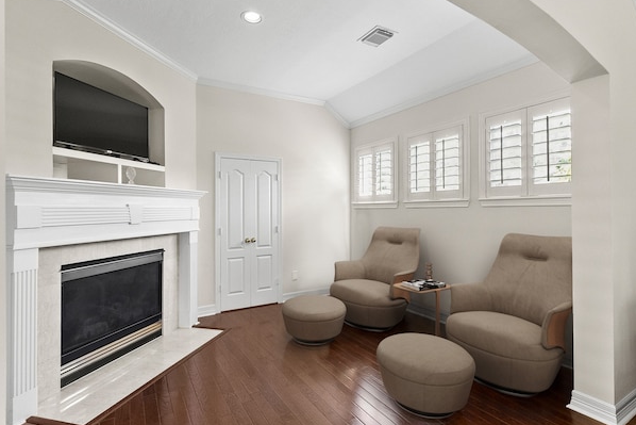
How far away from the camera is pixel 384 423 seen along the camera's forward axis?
2146 millimetres

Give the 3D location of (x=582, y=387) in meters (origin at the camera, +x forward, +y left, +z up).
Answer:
(2.27, -1.80, -1.19)

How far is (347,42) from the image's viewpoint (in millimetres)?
3519

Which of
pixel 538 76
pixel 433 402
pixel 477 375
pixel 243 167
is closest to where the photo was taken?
pixel 433 402

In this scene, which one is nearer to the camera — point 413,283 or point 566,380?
point 566,380

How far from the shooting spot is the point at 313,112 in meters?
5.37

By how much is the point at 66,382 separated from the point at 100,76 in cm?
286

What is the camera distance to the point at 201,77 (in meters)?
4.32

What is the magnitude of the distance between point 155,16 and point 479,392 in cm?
419

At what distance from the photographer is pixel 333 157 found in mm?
5580

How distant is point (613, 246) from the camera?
2.15 metres

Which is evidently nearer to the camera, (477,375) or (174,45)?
(477,375)

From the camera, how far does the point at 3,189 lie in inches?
26.9

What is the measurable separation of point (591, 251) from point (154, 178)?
4055 millimetres

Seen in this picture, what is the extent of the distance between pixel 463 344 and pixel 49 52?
4059 millimetres

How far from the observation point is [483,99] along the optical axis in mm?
3680

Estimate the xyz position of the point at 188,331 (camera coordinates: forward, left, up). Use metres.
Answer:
(3.80, 1.48, -1.37)

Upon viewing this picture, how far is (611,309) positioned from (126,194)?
12.6ft

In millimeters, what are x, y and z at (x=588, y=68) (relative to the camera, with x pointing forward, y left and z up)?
(2141, -1749, 927)

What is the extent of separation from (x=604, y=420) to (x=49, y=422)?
3609 mm

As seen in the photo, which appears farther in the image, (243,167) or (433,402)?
(243,167)

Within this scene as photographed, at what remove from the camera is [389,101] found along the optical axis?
187 inches

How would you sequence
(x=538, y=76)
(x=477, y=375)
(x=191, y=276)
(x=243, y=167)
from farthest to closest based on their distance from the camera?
(x=243, y=167) > (x=191, y=276) > (x=538, y=76) > (x=477, y=375)
